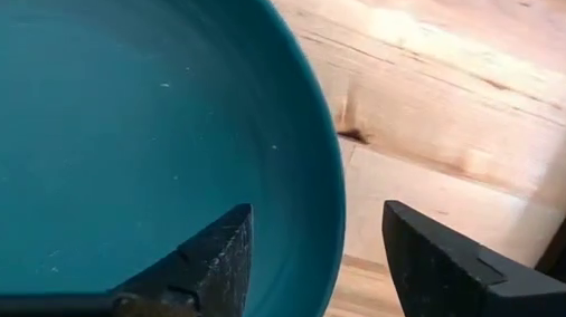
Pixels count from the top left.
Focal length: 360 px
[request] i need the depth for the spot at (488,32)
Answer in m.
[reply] Approximately 0.120 metres.
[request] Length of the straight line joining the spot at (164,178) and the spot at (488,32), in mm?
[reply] Roughly 124 millimetres.
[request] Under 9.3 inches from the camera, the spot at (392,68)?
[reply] yes
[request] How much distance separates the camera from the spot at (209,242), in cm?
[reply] About 7.8 centimetres from the camera.
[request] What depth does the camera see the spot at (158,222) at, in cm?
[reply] Estimated at 13.9 centimetres.
